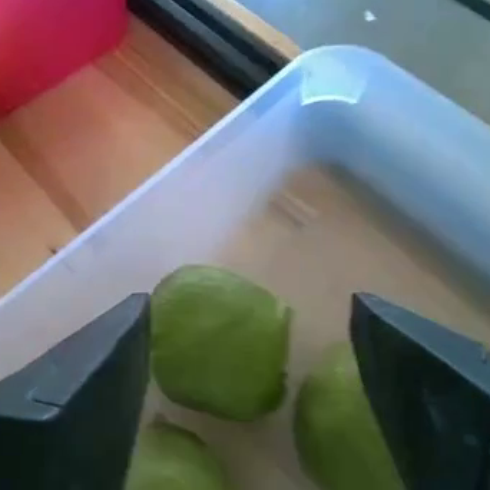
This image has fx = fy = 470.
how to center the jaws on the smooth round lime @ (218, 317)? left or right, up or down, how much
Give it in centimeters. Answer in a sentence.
Depth aside, aligning with the smooth round lime @ (218, 317) needs a move of 1.0 centimeters to the left and 1.1 centimeters down.

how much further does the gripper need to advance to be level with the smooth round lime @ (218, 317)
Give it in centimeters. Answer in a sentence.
The forward offset of the smooth round lime @ (218, 317) from the gripper's fingertips along the approach axis is 1.7 centimeters.

